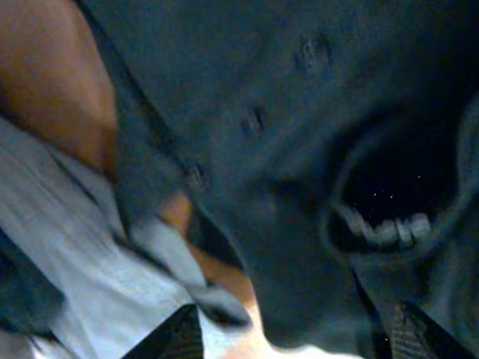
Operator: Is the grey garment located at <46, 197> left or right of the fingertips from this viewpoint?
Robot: left
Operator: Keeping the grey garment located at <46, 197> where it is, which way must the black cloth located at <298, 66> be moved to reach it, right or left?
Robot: left
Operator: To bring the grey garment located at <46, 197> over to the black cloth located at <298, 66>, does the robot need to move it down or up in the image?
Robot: up
